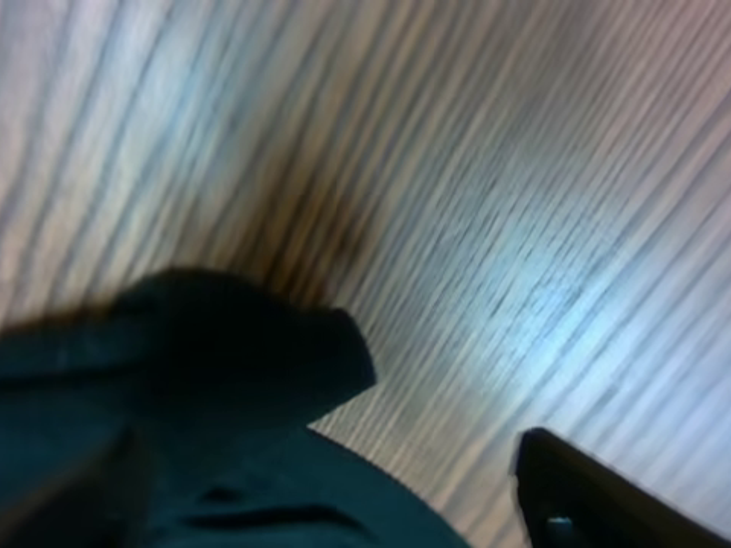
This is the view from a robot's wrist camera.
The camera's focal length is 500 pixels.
point (46, 274) camera depth	5 in
closer to camera (point (180, 280) vs point (727, 493))	point (180, 280)
point (453, 302) depth (from camera)	6 in
deeper of point (427, 416) and point (430, 73)	point (427, 416)
